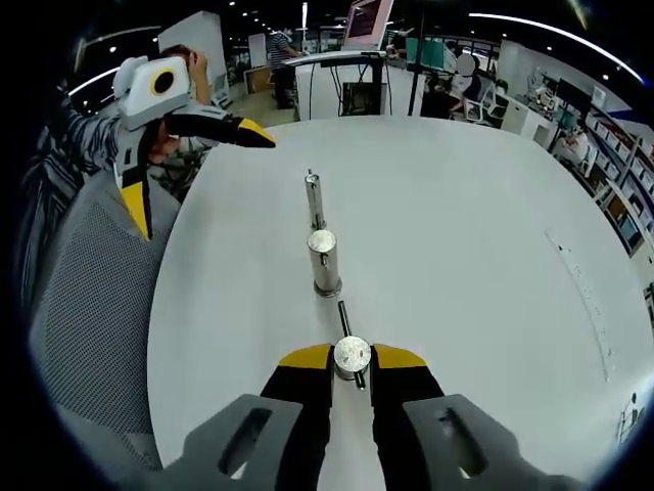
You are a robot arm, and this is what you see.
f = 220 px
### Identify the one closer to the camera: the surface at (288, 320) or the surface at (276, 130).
the surface at (288, 320)

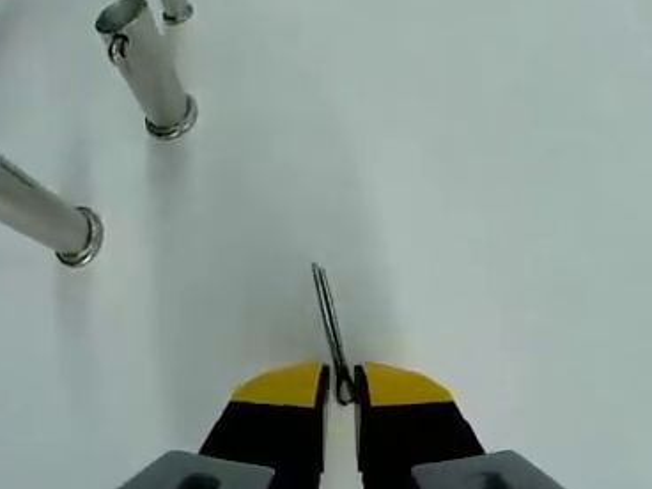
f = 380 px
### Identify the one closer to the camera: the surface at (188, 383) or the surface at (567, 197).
the surface at (188, 383)

